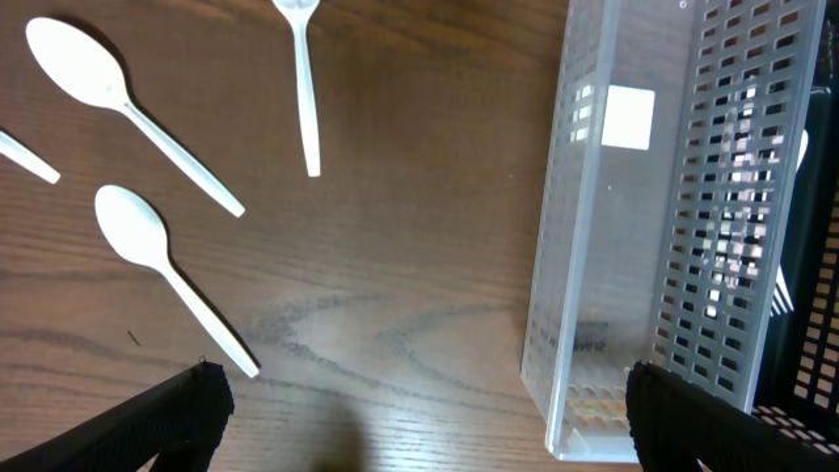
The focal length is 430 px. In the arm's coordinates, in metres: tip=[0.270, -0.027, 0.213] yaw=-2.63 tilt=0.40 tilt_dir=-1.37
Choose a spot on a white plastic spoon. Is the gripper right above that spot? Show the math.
White plastic spoon: pixel (13, 150)
Going straight down, the gripper lands at: (381, 259)
Error right in the picture ≈ -0.245 m
Error up in the picture ≈ 0.074 m
Picture right, in the arm's axes = (cos(yaw), sin(yaw)) = (cos(-2.63), sin(-2.63)) = (-0.872, -0.490)
Picture up, in the arm's axes = (-sin(yaw), cos(yaw)) = (0.490, -0.872)
Move = error right × picture right + error up × picture up = -0.245 × (-0.872, -0.490) + 0.074 × (0.490, -0.872) = (0.250, 0.056) m
Goal = tip + move = (0.270, -0.027) + (0.250, 0.056) = (0.520, 0.029) m
Length of the move = √(0.250² + 0.056²) = 0.256 m
Lined up (within 0.02 m)? 0.256 ≥ 0.02, so no
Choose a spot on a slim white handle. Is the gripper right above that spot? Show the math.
Slim white handle: pixel (173, 150)
Going straight down, the gripper lands at: (381, 259)
Error right in the picture ≈ -0.144 m
Error up in the picture ≈ 0.078 m
Picture right, in the arm's axes = (cos(yaw), sin(yaw)) = (cos(-2.63), sin(-2.63)) = (-0.872, -0.490)
Picture up, in the arm's axes = (-sin(yaw), cos(yaw)) = (0.490, -0.872)
Move = error right × picture right + error up × picture up = -0.144 × (-0.872, -0.490) + 0.078 × (0.490, -0.872) = (0.164, 0.003) m
Goal = tip + move = (0.270, -0.027) + (0.164, 0.003) = (0.434, -0.024) m
Length of the move = √(0.164² + 0.003²) = 0.164 m
Lined up (within 0.02 m)? 0.164 ≥ 0.02, so no
